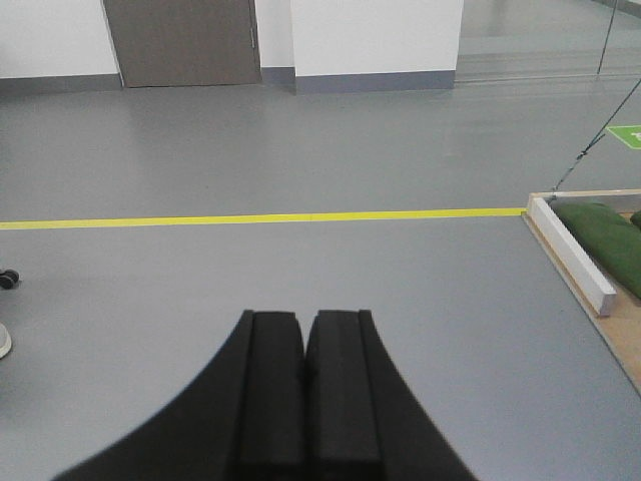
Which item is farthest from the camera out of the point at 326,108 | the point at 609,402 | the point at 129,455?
the point at 326,108

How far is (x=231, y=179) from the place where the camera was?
212.0 cm

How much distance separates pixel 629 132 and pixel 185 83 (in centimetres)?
253.9

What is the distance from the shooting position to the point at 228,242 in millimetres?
1717

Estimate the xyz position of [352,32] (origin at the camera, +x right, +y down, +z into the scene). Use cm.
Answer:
(25.5, -106.1, 284.3)

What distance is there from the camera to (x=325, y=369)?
0.107 metres

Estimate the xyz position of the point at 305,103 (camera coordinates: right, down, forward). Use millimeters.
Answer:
(-9, -664, 2880)

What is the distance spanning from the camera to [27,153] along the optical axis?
2466mm

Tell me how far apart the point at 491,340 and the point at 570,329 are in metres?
0.214

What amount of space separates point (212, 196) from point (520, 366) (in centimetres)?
127.7

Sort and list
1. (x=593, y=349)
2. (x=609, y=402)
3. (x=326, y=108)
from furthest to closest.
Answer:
(x=326, y=108), (x=593, y=349), (x=609, y=402)

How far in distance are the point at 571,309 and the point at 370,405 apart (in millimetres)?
1460

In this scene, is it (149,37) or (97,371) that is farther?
(149,37)

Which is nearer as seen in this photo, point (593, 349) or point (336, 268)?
point (593, 349)

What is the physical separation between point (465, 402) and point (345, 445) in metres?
1.160

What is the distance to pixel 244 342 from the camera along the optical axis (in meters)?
0.118

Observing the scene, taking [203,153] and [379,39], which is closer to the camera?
[203,153]

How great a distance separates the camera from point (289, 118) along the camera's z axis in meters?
2.688

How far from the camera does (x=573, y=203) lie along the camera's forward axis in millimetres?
1665

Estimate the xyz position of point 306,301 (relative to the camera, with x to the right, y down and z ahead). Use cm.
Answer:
(-0.1, 24.3, 143.7)

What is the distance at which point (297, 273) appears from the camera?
1.549 meters

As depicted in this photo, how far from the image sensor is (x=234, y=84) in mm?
3248

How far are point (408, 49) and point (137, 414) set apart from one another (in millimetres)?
2450
